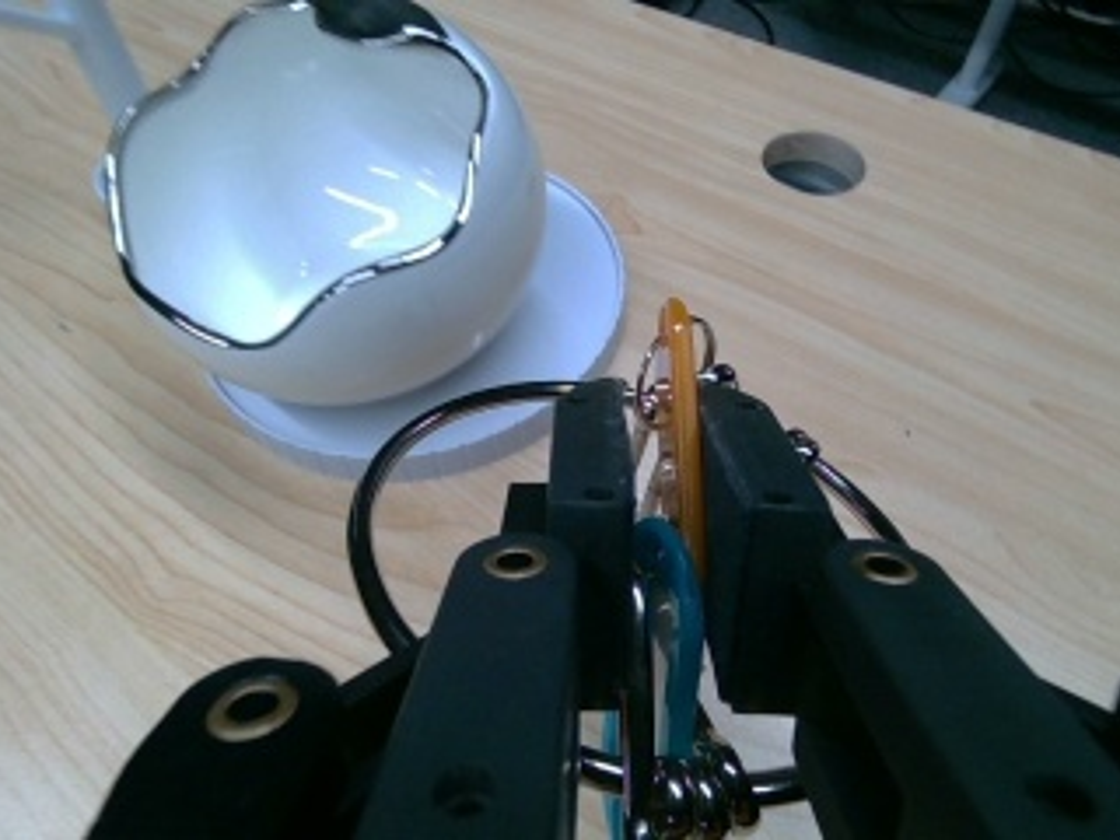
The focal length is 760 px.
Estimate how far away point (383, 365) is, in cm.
21.9
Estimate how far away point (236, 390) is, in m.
0.27
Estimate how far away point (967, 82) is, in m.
1.46
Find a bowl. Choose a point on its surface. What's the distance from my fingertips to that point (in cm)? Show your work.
Where the fingertips would meet: at (653, 464), depth ≈ 11.2 cm
Bowl: at (323, 169), depth ≈ 27.5 cm
Ahead = object depth − fingertip depth = 27.5 − 11.2 = 16.3 cm
Right of the fingertips ≈ -10.7 cm
Down from the fingertips ≈ -9.7 cm
Distance = √(ahead² + right² + down²) = √(16.3² + (-10.7)² + (-9.7)²) = 21.8 cm
